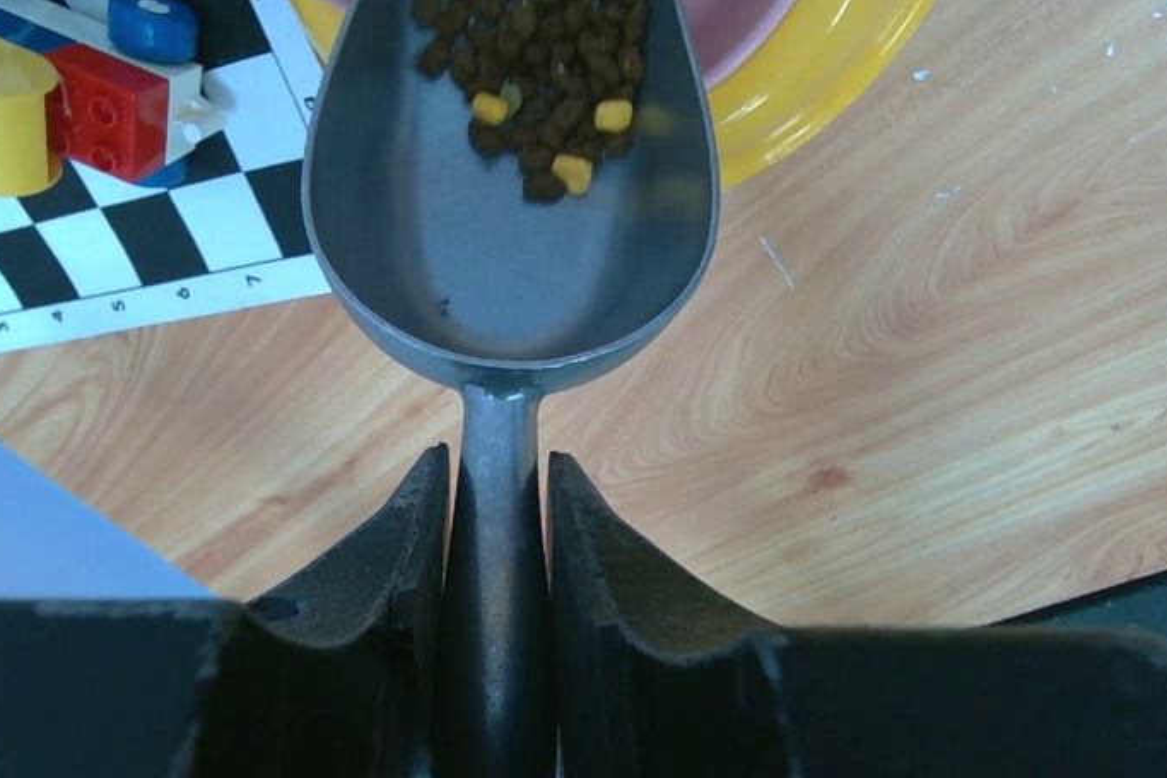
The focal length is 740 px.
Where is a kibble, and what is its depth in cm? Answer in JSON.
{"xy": [539, 41], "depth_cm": 17.1}
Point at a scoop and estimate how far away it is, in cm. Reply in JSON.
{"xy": [508, 291], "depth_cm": 16.4}
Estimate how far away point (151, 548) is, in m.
0.454
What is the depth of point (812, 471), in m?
0.310
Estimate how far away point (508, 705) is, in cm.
10.4
